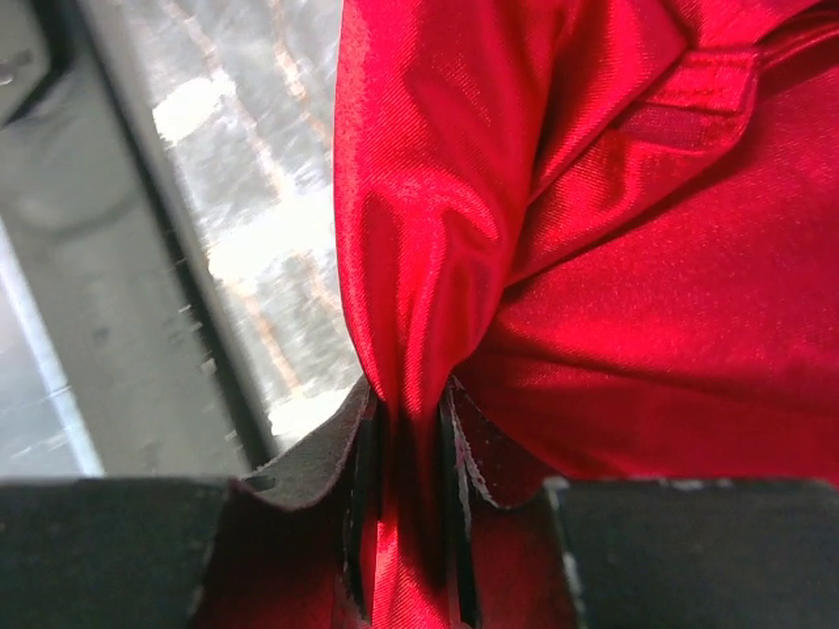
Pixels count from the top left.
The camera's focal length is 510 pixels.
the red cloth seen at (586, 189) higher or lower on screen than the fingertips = higher
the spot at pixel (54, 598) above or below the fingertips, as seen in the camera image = below
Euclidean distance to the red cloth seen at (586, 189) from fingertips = 2.8 inches
